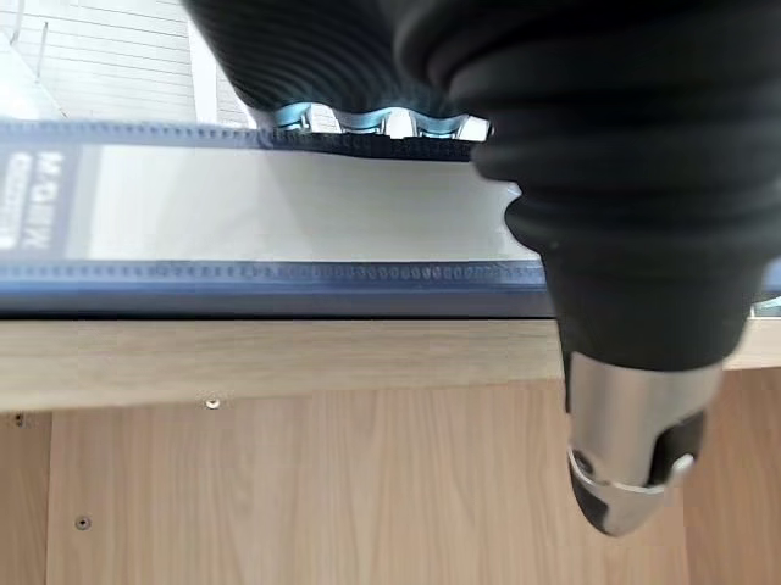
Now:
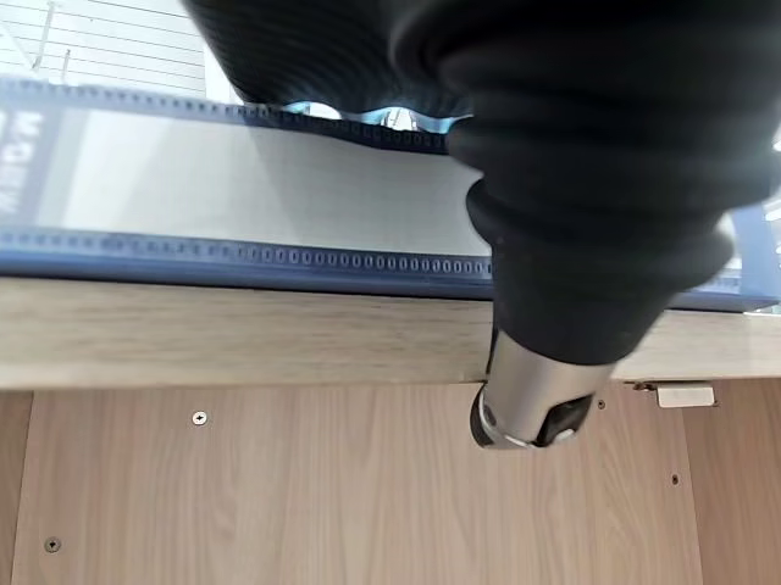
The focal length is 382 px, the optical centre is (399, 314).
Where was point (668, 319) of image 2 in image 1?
hidden
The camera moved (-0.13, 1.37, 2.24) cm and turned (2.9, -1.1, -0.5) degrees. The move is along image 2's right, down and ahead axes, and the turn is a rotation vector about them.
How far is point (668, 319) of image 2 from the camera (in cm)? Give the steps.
Match in image 1: hidden, so can't triangulate
Depth by eye: about 13.5 cm
